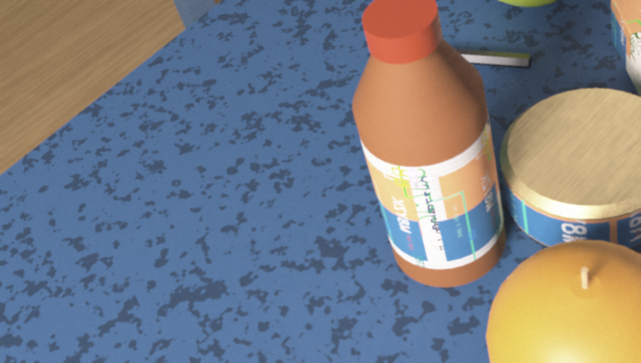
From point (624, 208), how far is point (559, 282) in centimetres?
8.4

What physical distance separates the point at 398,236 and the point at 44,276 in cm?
20.8

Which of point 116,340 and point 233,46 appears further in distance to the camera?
point 233,46

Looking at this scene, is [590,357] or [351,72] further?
[351,72]

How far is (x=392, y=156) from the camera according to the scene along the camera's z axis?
0.39 meters

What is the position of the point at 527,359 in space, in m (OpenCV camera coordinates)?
(0.077, 0.066, 0.350)

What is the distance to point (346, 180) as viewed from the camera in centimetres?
51.7

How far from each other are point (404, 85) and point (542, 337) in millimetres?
111

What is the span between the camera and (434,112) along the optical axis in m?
0.38

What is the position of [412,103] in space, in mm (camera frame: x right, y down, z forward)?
(37, -31, 376)

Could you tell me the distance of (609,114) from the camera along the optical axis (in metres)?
0.46

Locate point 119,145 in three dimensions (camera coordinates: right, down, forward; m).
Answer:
(-0.124, -0.022, 0.582)

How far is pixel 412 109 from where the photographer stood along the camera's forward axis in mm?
377

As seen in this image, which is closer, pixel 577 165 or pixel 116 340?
pixel 577 165

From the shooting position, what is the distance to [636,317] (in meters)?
0.34

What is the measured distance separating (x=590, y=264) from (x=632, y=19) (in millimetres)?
198

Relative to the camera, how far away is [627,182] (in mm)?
426

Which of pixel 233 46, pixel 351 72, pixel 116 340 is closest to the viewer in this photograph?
pixel 116 340

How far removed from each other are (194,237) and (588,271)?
9.20 inches

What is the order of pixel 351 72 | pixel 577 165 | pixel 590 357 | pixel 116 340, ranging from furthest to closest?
pixel 351 72 > pixel 116 340 > pixel 577 165 > pixel 590 357

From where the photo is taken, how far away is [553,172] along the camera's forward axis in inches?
17.34

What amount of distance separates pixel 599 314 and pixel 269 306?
0.18m

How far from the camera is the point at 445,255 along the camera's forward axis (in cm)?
43.5
